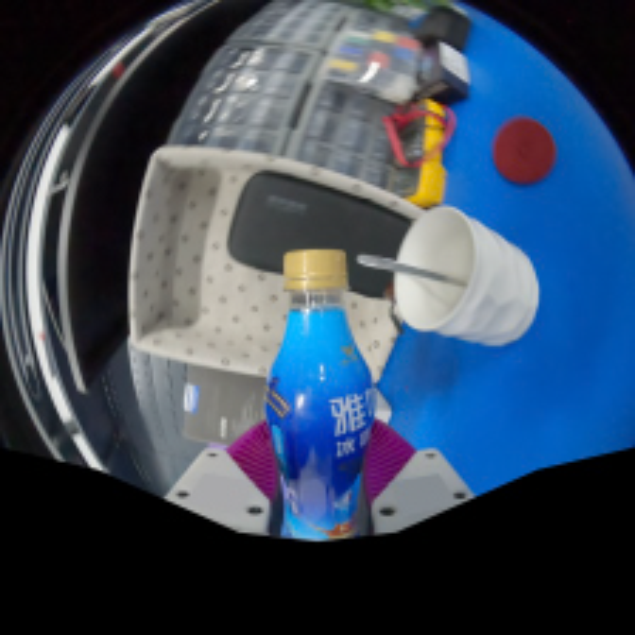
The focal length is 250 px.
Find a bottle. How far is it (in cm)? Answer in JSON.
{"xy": [321, 392], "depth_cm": 9.2}
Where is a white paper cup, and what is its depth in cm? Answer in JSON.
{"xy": [500, 301], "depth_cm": 11.6}
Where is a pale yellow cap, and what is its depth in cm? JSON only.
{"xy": [313, 270], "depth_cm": 9.8}
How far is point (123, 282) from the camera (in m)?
0.355
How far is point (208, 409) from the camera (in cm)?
34.4
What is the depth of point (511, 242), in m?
0.160
